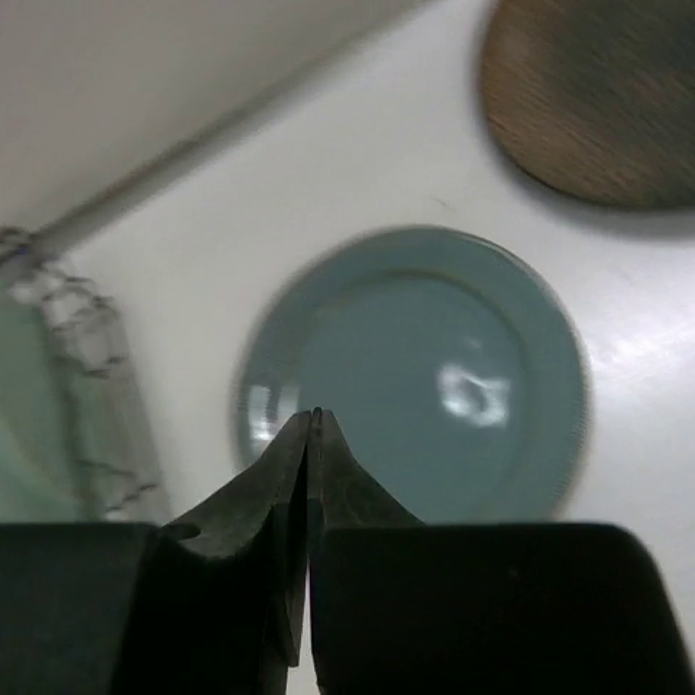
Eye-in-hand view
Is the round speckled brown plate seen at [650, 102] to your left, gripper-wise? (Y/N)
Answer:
N.
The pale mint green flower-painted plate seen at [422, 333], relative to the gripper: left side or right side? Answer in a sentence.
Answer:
The pale mint green flower-painted plate seen at [422, 333] is positioned to the gripper's right.
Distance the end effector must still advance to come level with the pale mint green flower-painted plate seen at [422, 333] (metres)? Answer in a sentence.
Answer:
The forward distance from the fingertips along the gripper's pointing direction to the pale mint green flower-painted plate seen at [422, 333] is 0.156 metres.
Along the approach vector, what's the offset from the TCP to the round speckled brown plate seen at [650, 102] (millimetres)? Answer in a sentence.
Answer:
Along the tool axis, the round speckled brown plate seen at [650, 102] sits beyond the tool tip by 242 millimetres.
